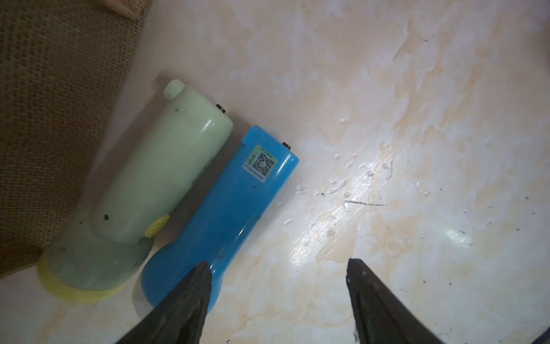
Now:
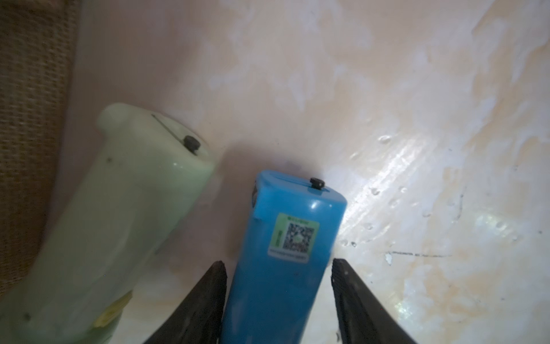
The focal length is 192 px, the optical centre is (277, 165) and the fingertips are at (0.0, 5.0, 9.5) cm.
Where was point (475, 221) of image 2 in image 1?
[401, 180]
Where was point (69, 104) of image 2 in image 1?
[126, 81]
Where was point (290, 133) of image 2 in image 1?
[282, 112]
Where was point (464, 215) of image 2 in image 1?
[394, 175]
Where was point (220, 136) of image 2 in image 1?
[235, 111]
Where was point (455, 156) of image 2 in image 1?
[386, 135]
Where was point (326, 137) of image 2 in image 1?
[305, 117]
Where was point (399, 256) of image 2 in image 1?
[353, 205]
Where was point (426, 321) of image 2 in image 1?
[373, 255]
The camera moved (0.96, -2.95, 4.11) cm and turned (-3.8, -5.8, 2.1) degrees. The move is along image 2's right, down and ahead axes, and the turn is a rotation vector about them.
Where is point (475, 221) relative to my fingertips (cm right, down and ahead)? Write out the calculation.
Same point in image 1: (401, 180)
Lens distortion: small
Corrected for the turn = (401, 180) rotated by (3.8, 5.8, -2.1) degrees = (431, 163)
Shift in y = 163 - 221 = -58 px
Pixels from centre = 163 - 165 = -2 px
Depth = (focal length * move down - pixels from centre * move ahead) / shift = (192 * (-2.95) - (-2) * 4.11) / (-58) = (-566.4 - (-8.22)) / (-58) = -558.18 / (-58) = 9.6 cm
Right of the camera = (x - centre x) * depth / focal length = (475 - 277) * 9.6 / 192 = 9.9 cm
Down from the camera = (y - centre y) * depth / focal length = (221 - 165) * 9.6 / 192 = 2.8 cm
From the fingertips = (right, down, depth) - fingertips = (9.9, 2.8, 9.6) - (0.0, 5.0, 9.5) = (9.9, -2.2, 0.1) cm
Would closing now pinch that exact spot? no
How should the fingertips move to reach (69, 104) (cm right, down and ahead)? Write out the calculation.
Same point in image 1: (126, 81)
Lens distortion: small
Corrected for the turn = (126, 81) rotated by (3.8, 5.8, -2.1) degrees = (148, 77)
Shift in x = 148 - 69 = 79 px
Pixels from centre = 148 - 277 = -129 px
Depth = (focal length * move right - pixels from centre * move ahead) / shift = (192 * 0.96 - (-129) * 4.11) / 79 = (184.32 - (-530.19)) / 79 = 714.51 / 79 = 9.0 cm
Right of the camera: about -9.8 cm
Down from the camera: about -2.7 cm
From the fingertips = (right, down, depth) - fingertips = (-9.8, -2.7, 9.0) - (0.0, 5.0, 9.5) = (-9.8, -7.7, -0.5) cm
Would closing now pinch that exact spot? no
